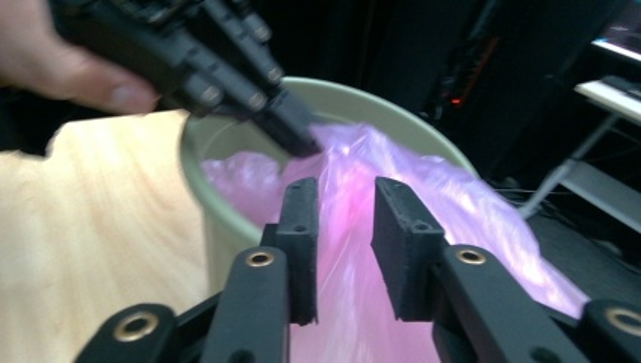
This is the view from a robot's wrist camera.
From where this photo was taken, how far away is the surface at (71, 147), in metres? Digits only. 0.436
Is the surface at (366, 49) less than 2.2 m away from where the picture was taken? Yes
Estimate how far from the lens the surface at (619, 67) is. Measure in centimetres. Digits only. 136.8
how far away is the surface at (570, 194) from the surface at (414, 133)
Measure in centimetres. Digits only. 196.7
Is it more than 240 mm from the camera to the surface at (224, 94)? No
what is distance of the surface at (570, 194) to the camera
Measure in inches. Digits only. 70.4
